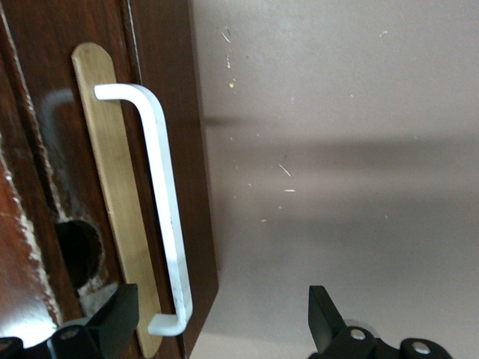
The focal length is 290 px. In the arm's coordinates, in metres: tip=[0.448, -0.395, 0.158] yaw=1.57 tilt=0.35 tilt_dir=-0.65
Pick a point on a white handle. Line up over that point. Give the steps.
White handle: at (163, 324)
Spot straight below the gripper: (265, 185)
Error right in the image ≈ -0.049 m
Error up in the image ≈ -0.046 m
Image right, in the arm's axes = (cos(yaw), sin(yaw)) = (cos(1.57), sin(1.57)) = (0.001, 1.000)
Image up, in the arm's axes = (-sin(yaw), cos(yaw)) = (-1.000, 0.001)
Move = error right × image right + error up × image up = -0.049 × (0.001, 1.000) + (-0.046) × (-1.000, 0.001) = (0.046, -0.049) m
Goal = tip + move = (0.448, -0.395) + (0.046, -0.049) = (0.494, -0.444) m
Length of the move = √(0.046² + (-0.049)²) = 0.067 m
Already lined up (within 0.02 m)? 0.067 ≥ 0.02, so no
